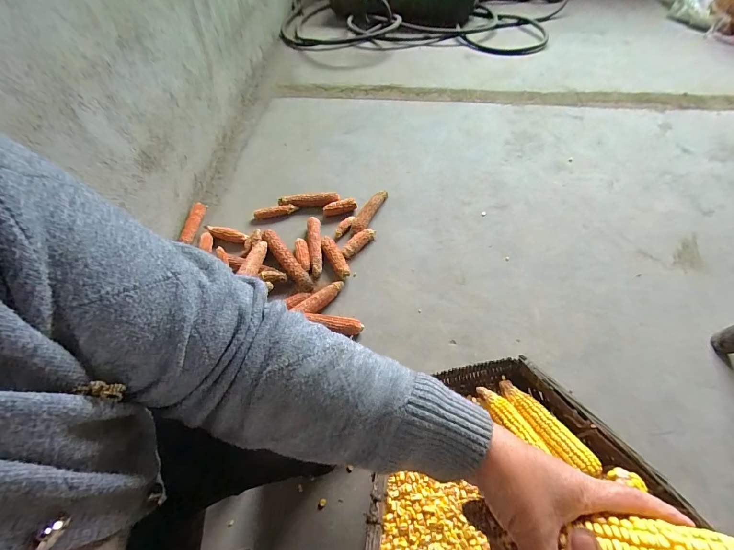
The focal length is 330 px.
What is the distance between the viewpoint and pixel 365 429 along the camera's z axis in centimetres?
22.6

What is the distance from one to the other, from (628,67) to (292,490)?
1.86 meters

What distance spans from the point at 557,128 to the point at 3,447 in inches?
56.69

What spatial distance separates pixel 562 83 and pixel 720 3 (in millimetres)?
936

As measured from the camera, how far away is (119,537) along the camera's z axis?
0.21m

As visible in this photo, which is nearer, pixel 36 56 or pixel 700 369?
pixel 36 56

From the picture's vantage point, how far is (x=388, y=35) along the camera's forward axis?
55.34 inches

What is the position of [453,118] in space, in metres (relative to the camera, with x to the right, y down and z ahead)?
(0.313, -0.567, 1.182)

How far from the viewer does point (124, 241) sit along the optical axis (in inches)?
7.06

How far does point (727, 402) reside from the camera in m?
0.65

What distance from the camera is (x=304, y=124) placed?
1.20 metres

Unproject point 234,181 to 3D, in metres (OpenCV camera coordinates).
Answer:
(-0.432, -0.303, 1.062)

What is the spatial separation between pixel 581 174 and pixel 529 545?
112.7cm

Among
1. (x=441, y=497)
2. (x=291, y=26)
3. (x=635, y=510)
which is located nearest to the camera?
(x=635, y=510)

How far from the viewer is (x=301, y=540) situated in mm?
555

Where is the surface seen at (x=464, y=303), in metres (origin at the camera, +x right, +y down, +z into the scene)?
(0.239, 0.069, 0.805)

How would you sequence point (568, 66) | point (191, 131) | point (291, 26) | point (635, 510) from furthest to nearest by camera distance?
point (291, 26), point (568, 66), point (191, 131), point (635, 510)

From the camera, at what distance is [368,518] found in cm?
46.9

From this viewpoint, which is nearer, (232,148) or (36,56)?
(36,56)

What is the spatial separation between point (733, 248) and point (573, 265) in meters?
0.44

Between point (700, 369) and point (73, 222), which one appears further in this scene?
point (700, 369)

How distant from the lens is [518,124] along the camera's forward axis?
3.900 feet

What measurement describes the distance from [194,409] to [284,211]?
31.29 inches
